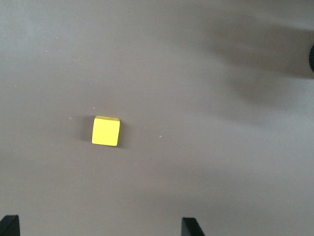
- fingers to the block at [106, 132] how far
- It measures 36.9 cm.
